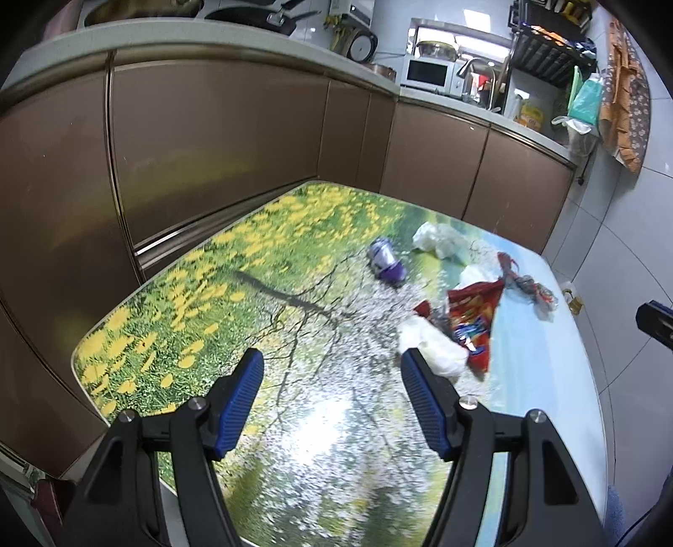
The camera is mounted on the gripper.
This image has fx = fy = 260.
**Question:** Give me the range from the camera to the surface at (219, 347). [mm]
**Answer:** Approx. 204 mm.

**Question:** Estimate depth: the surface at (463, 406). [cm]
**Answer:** Approx. 7.0 cm.

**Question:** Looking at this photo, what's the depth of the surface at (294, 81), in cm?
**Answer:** Approx. 45.8 cm.

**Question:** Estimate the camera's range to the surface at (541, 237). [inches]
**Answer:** Approx. 36.4 in.

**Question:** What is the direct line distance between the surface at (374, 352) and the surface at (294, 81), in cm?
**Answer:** Approx. 59.3 cm.

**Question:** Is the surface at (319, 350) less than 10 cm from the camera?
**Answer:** No.

